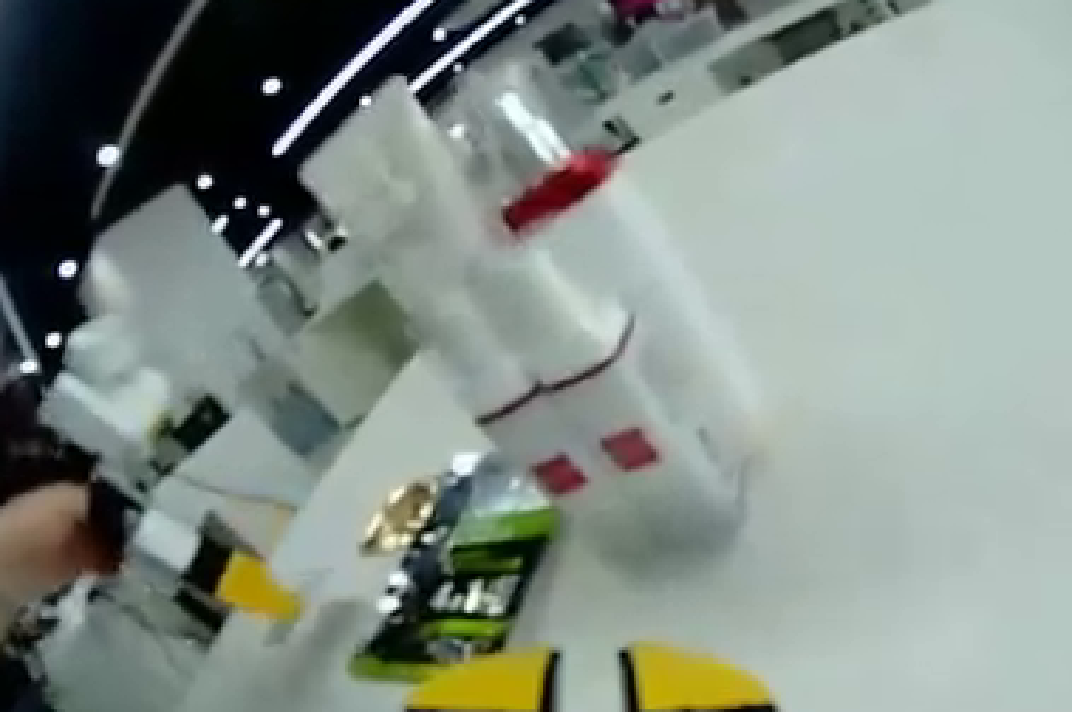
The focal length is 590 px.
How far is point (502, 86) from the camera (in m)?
0.167
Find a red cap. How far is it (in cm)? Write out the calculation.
Location: (584, 168)
Opposite edges: (509, 229), (608, 153)
Size in the image = √((608 − 509)² + (229 − 153)²) = 125 px
Real size ≈ 3.9 cm
Distance = focal length × real size ÷ size in the image = 590 × 3.9 ÷ 125 = 18.4 cm
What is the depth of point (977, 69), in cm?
39.3
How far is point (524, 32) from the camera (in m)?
4.865
